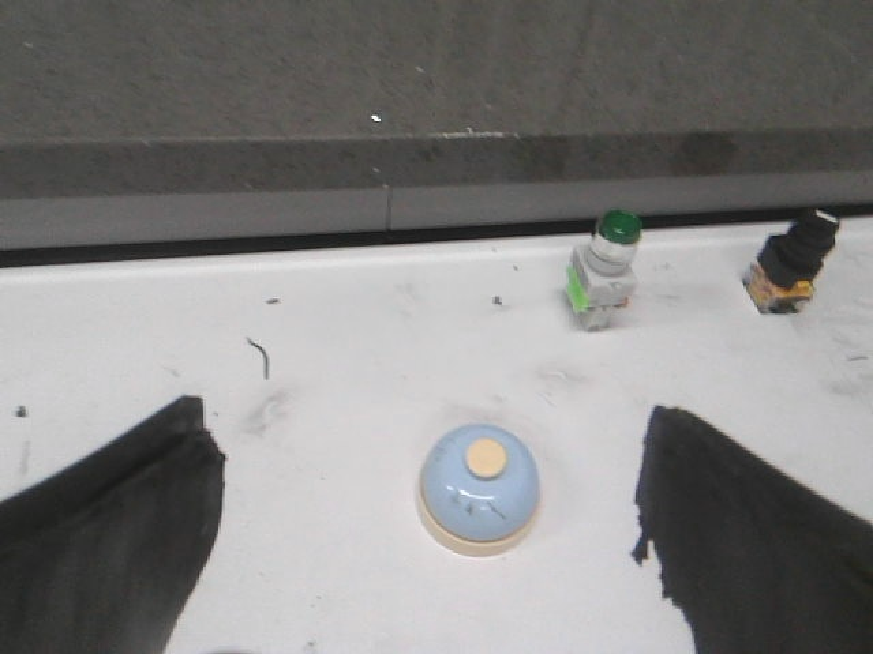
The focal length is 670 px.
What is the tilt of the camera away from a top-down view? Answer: 40°.
